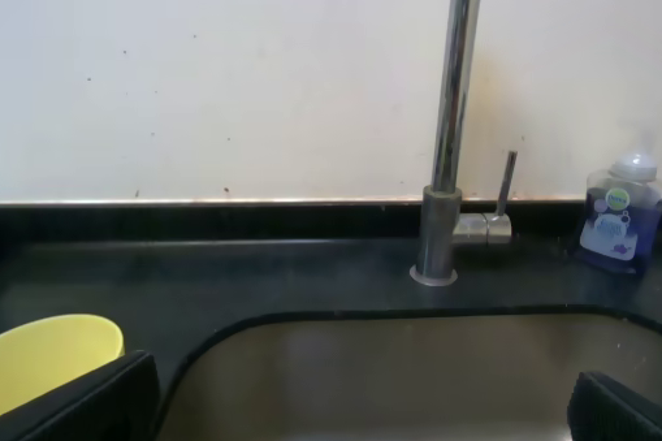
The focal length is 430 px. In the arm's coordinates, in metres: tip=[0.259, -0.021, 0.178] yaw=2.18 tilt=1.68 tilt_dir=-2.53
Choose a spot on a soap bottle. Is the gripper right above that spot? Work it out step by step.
Soap bottle: pixel (623, 211)
Going straight down, the gripper lands: below the image
Offset right in the image ≈ 0.229 m
Offset up in the image ≈ 0.321 m
Image right, in the arm's axes = (cos(yaw), sin(yaw)) = (cos(2.18), sin(2.18)) = (-0.572, 0.820)
Image up, in the arm's axes = (-sin(yaw), cos(yaw)) = (-0.820, -0.572)
Move = offset right · image right + offset up · image up = 0.229 · (-0.572, 0.820) + 0.321 · (-0.820, -0.572) = (-0.394, 0.004) m
New position = tip + move = (0.259, -0.021) + (-0.394, 0.004) = (-0.135, -0.017) m
Length of the move = √((-0.394)² + 0.004²) = 0.394 m
Lined up (within 0.02 m)? 0.394 ≥ 0.02, so no
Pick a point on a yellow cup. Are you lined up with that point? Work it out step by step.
Yellow cup: pixel (29, 368)
Going straight down, the gripper lands: below the image
Offset right in the image ≈ -0.195 m
Offset up in the image ≈ 0.085 m
Image right, in the arm's axes = (cos(yaw), sin(yaw)) = (cos(2.18), sin(2.18)) = (-0.572, 0.820)
Image up, in the arm's axes = (-sin(yaw), cos(yaw)) = (-0.820, -0.572)
Move = offset right · image right + offset up · image up = -0.195 · (-0.572, 0.820) + 0.085 · (-0.820, -0.572) = (0.042, -0.209) m
New position = tip + move = (0.259, -0.021) + (0.042, -0.209) = (0.301, -0.230) m
Length of the move = √(0.042² + (-0.209)²) = 0.213 m
Lined up (within 0.02 m)? 0.213 ≥ 0.02, so no
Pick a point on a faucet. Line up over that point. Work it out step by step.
Faucet: pixel (450, 141)
Going straight down, the gripper lands: below the image
Offset right in the image ≈ 0.052 m
Offset up in the image ≈ 0.294 m
Image right, in the arm's axes = (cos(yaw), sin(yaw)) = (cos(2.18), sin(2.18)) = (-0.572, 0.820)
Image up, in the arm's axes = (-sin(yaw), cos(yaw)) = (-0.820, -0.572)
Move = offset right · image right + offset up · image up = 0.052 · (-0.572, 0.820) + 0.294 · (-0.820, -0.572) = (-0.271, -0.126) m
New position = tip + move = (0.259, -0.021) + (-0.271, -0.126) = (-0.012, -0.147) m
Length of the move = √((-0.271)² + (-0.126)²) = 0.299 m
Lined up already (within 0.02 m)? 0.299 ≥ 0.02, so no
